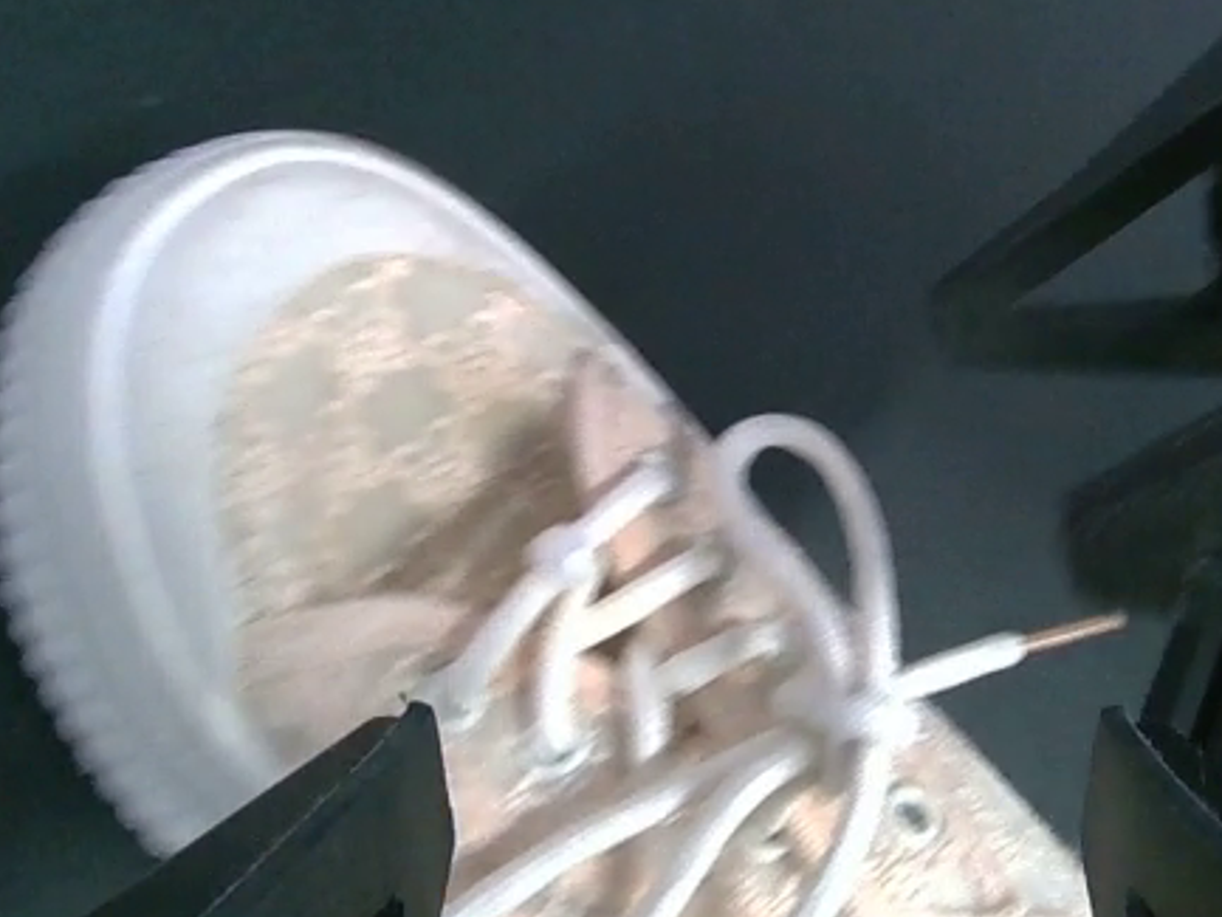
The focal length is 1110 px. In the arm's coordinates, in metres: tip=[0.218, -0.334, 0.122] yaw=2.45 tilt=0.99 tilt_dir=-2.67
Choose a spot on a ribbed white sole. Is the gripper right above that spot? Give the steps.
Ribbed white sole: at (52, 529)
Going straight down, the gripper lands at: (511, 819)
Gap right in the image ≈ -0.061 m
Gap up in the image ≈ 0.033 m
Image right, in the arm's axes = (cos(yaw), sin(yaw)) = (cos(2.45), sin(2.45)) = (-0.770, 0.638)
Image up, in the arm's axes = (-sin(yaw), cos(yaw)) = (-0.638, -0.770)
Move = gap right × image right + gap up × image up = -0.061 × (-0.770, 0.638) + 0.033 × (-0.638, -0.770) = (0.026, -0.064) m
Target = tip + move = (0.218, -0.334) + (0.026, -0.064) = (0.244, -0.398) m
Length of the move = √(0.026² + (-0.064)²) = 0.069 m
Lined up (within 0.02 m)? 0.069 ≥ 0.02, so no
